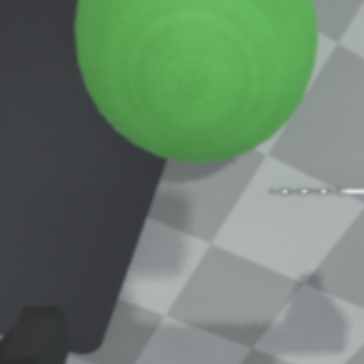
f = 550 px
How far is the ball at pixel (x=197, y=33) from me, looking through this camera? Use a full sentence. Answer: In this image, the depth of the ball at pixel (x=197, y=33) is roughly 0.129 meters.
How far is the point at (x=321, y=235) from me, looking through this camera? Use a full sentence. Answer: In this image, the depth of the point at (x=321, y=235) is roughly 0.233 meters.
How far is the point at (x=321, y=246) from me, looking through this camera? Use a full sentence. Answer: In this image, the depth of the point at (x=321, y=246) is roughly 0.235 meters.
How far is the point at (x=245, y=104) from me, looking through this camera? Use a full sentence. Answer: In this image, the depth of the point at (x=245, y=104) is roughly 0.137 meters.
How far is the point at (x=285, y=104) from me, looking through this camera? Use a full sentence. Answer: In this image, the depth of the point at (x=285, y=104) is roughly 0.145 meters.
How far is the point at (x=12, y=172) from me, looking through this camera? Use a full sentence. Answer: In this image, the depth of the point at (x=12, y=172) is roughly 0.225 meters.
